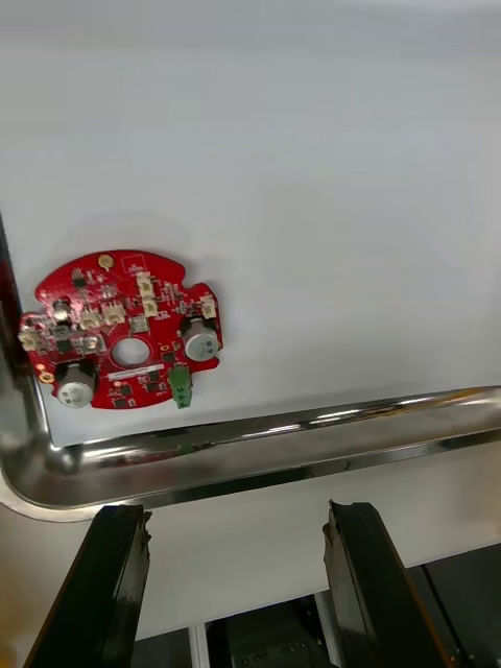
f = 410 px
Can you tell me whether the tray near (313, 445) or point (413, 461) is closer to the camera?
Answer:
The tray near (313, 445) is the nearer one.
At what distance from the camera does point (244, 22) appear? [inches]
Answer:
It's roughly 6.6 in from the lens.
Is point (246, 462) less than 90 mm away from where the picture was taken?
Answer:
no
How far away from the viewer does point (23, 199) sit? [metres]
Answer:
Roughly 0.173 m from the viewpoint.
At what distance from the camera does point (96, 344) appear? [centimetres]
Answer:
It's 19.4 cm away.
